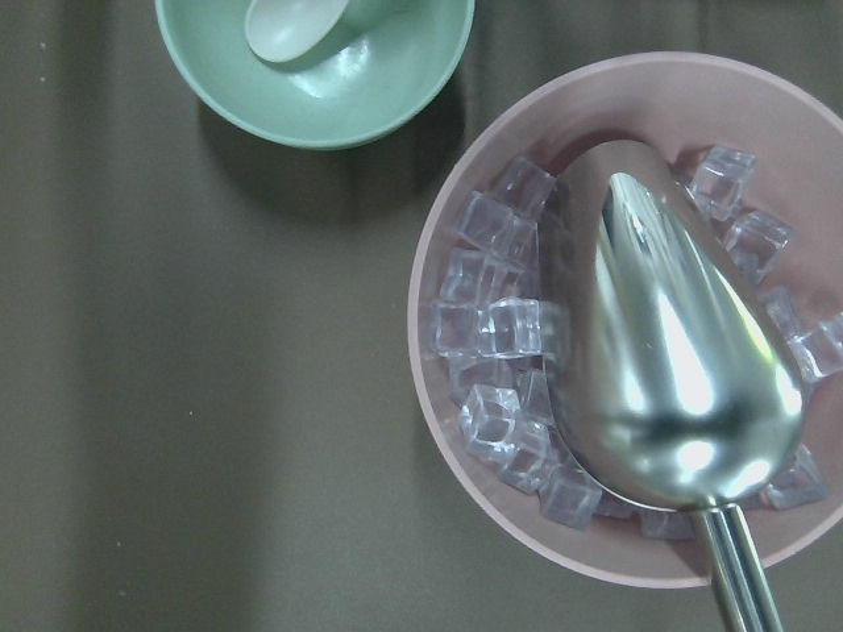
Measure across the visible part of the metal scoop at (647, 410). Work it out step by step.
Physical size ~ 8.9 cm
Endpoints: (573, 454), (778, 335)
Size in pixels = sqrt((778 - 573)**2 + (454 - 335)**2) = 237 px
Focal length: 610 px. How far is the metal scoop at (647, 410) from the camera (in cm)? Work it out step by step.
Distance = focal length * physical size / size in pixels = 610 * 8.9 / 237 = 22.9 cm
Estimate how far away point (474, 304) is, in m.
0.266
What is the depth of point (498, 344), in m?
0.263
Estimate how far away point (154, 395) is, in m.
0.311
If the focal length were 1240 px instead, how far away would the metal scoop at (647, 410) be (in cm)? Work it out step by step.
Distance = focal length * physical size / size in pixels = 1240 * 8.9 / 237 = 46.6 cm
